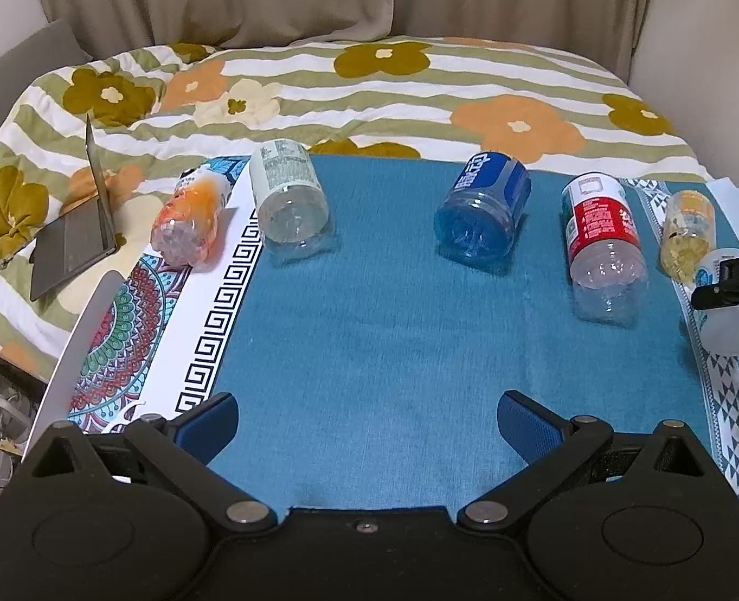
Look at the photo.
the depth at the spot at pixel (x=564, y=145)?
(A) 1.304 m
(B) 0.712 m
B
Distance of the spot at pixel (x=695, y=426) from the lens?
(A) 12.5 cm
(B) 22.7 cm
B
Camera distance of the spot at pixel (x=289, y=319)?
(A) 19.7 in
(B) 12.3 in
B
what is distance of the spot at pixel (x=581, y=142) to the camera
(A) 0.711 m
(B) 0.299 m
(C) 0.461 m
A
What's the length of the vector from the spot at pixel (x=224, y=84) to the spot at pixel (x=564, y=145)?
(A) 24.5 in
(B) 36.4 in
B
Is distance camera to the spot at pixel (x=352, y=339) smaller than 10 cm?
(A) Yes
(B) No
B
